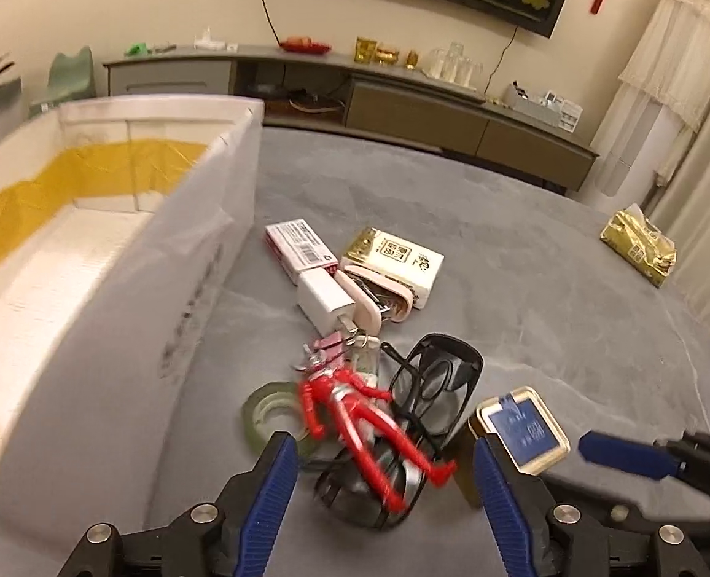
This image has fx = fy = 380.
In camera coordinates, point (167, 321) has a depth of 6.7 in.
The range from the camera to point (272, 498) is 3.4 in.
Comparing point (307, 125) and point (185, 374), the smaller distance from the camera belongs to point (185, 374).
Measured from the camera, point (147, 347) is 5.8 in away.
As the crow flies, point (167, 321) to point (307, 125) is 58.5 in.
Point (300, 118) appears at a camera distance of 57.9 in.
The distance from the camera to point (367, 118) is 56.6 in.
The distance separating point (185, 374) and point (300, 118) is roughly 58.1 in.
